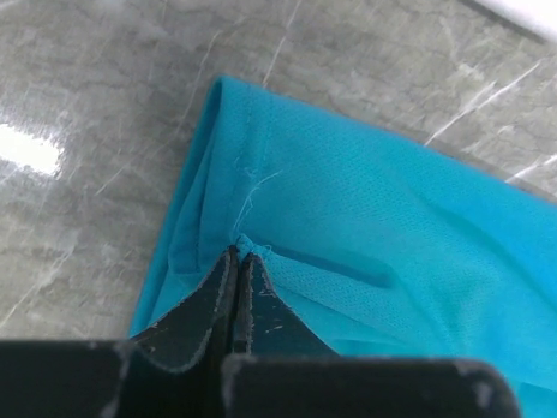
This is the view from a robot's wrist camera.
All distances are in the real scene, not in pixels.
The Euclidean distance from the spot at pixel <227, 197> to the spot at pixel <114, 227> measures 4 cm.
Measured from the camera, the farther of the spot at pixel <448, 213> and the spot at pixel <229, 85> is the spot at pixel <448, 213>.
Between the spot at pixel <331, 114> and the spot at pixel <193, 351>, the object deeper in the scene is the spot at pixel <331, 114>.
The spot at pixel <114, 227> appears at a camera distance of 17 cm.
